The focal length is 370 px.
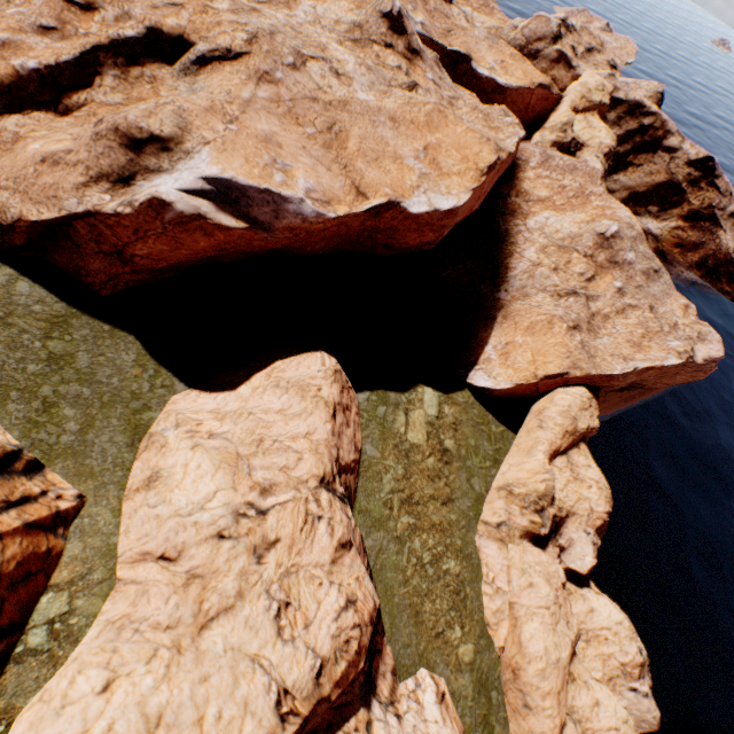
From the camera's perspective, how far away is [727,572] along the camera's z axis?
28906 mm

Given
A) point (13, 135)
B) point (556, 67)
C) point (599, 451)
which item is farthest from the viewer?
point (556, 67)

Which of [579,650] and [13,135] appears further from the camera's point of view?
[579,650]

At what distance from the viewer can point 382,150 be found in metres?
22.6

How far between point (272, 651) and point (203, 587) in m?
2.96

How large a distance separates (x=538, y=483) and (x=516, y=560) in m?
4.59

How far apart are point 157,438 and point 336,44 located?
32958mm

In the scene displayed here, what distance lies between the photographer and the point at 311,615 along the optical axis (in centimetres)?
1227

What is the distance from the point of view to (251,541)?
42.1 feet

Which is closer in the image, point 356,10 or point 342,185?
point 342,185

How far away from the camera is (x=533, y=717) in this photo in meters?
17.0

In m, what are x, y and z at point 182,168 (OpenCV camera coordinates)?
(-7.80, -8.43, 15.55)

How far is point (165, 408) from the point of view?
52.0 feet

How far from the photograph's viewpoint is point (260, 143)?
17297 millimetres

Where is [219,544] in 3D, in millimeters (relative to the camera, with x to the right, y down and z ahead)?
(-4954, 5956, 12336)

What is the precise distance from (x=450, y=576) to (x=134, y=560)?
14976 mm

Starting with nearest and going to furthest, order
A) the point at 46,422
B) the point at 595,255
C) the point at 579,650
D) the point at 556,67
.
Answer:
the point at 46,422, the point at 579,650, the point at 595,255, the point at 556,67

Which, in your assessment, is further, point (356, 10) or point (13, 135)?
point (356, 10)

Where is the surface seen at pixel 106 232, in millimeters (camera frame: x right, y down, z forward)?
(-10631, -5491, 14953)

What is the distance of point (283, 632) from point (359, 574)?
11.7ft

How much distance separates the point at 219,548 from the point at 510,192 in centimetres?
4057

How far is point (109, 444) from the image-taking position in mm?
14336

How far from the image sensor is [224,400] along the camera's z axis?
54.0ft
